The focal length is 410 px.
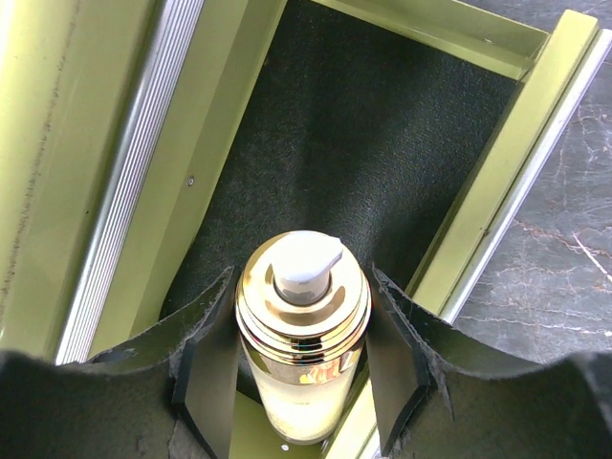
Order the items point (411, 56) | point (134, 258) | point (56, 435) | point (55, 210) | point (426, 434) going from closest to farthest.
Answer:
point (56, 435)
point (426, 434)
point (55, 210)
point (134, 258)
point (411, 56)

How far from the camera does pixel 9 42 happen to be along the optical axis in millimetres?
81

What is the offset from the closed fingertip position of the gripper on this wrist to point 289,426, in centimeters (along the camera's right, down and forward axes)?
(-0.7, 6.4, 2.2)

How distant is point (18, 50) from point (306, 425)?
0.15m

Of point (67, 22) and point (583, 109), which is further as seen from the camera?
point (583, 109)

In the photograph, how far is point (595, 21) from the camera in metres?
0.13

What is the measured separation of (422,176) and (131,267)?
0.14 metres

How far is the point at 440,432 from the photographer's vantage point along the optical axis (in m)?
0.06

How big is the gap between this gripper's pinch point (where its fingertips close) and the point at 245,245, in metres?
0.10

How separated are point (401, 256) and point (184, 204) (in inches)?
4.68

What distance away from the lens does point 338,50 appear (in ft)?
0.71

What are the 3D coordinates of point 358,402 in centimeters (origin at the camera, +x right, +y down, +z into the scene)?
(2.2, 7.3, 17.3)

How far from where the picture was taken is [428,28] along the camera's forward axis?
0.633 feet

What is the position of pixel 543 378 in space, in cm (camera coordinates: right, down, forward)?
(2.4, 1.5, 4.1)

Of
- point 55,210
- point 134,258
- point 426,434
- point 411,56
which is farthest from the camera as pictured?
point 411,56

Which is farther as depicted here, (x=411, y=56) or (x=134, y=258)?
(x=411, y=56)

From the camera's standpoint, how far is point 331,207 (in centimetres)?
22.7

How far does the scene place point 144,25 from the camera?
0.10 metres

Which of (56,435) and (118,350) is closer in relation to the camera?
(56,435)

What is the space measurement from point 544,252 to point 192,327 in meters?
0.18

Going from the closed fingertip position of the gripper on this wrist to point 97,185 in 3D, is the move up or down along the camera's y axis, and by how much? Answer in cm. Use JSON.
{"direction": "up", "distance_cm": 3.0}

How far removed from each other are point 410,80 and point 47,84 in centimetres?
16.6

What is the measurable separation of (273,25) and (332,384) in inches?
7.24

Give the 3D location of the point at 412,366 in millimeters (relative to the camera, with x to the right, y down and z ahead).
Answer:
(20, 26, 78)

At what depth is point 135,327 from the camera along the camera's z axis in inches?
8.73

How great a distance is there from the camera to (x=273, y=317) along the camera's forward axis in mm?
113

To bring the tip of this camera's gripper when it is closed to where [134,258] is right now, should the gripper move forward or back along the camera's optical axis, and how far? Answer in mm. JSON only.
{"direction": "forward", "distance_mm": 25}
